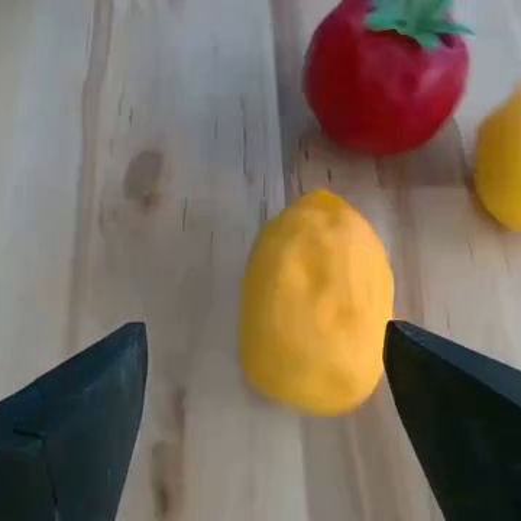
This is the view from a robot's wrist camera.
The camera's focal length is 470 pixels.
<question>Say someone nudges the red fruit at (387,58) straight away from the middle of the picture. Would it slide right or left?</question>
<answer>Right</answer>
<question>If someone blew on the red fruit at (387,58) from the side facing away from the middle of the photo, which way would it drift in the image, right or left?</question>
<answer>Left</answer>
